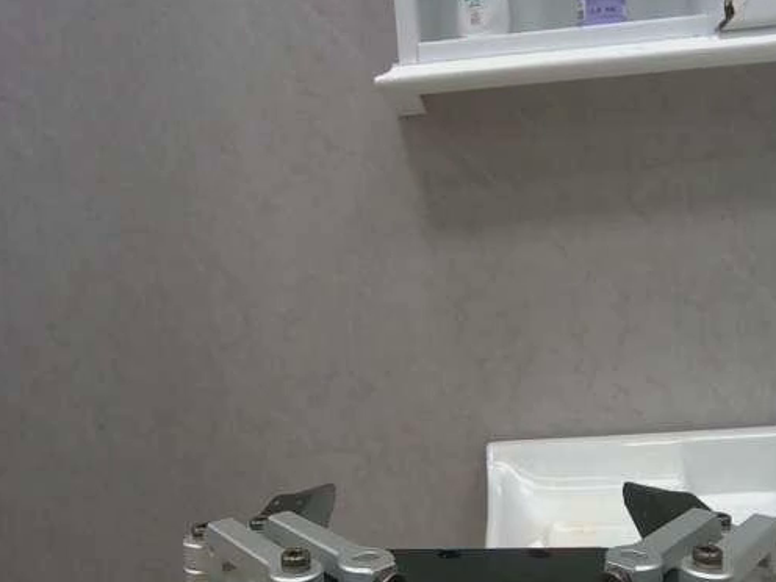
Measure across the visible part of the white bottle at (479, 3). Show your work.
True size ≈ 4.3 cm
Opposite edges: (459, 3), (507, 3)
Size in pixels = 507 − 459 = 48 px
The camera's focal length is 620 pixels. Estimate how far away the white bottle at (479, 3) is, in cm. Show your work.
Distance = focal length × true size ÷ size in pixels = 620 × 4.3 ÷ 48 = 55.5 cm
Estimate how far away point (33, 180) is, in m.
0.686
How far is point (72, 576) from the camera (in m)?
0.784
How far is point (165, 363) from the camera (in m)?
0.720
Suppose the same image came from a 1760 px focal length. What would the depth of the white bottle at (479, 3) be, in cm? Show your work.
Distance = focal length × true size ÷ size in pixels = 1760 × 4.3 ÷ 48 = 157.7 cm
